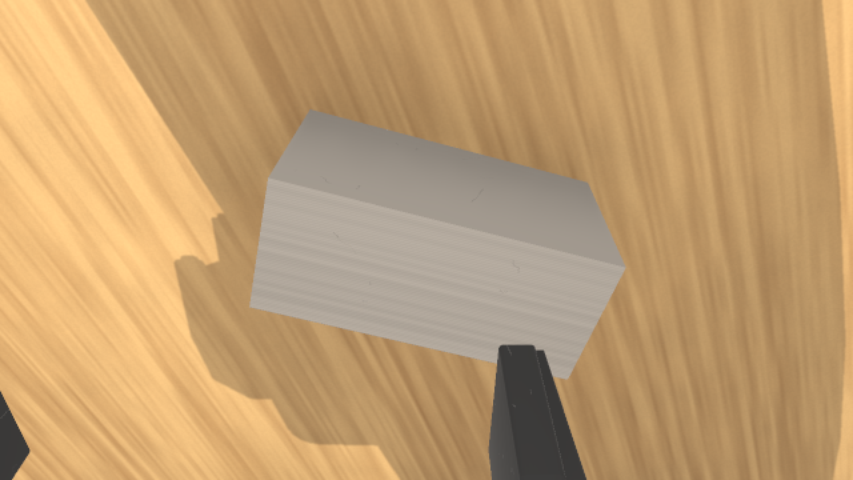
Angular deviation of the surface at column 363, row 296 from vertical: 90°
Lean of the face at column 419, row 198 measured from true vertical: 0°
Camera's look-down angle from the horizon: 59°
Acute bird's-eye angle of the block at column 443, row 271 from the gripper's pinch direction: 14°
